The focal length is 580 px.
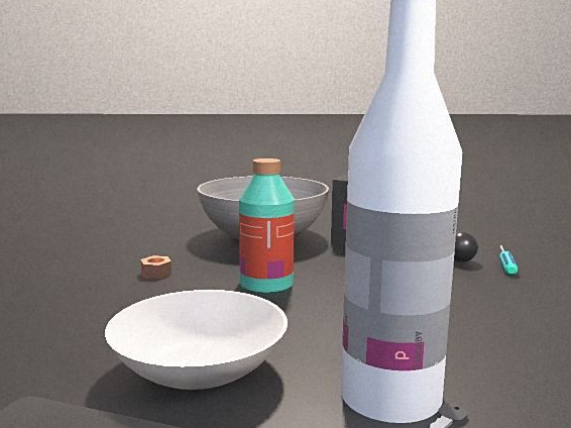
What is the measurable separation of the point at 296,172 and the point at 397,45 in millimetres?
1040

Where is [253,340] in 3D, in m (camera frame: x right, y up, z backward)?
(-0.027, -0.109, -0.496)

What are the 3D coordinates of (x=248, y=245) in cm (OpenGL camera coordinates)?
(-4.0, -3.5, -63.3)

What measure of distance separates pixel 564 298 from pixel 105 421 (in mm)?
489

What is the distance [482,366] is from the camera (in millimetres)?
479

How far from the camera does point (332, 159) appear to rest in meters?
1.605

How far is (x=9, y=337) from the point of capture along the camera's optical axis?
0.528 m

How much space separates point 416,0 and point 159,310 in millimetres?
331

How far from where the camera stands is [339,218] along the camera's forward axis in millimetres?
808

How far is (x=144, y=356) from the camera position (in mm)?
475

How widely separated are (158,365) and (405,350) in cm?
16.9

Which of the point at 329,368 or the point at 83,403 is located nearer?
the point at 83,403

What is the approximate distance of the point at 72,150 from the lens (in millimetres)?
1740

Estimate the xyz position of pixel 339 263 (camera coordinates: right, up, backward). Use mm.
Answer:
(69, -64, -734)

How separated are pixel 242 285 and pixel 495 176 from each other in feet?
3.025

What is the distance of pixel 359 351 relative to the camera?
0.403m

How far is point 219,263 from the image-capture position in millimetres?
732

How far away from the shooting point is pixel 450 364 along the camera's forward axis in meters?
0.482

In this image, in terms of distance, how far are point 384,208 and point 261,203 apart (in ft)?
0.862
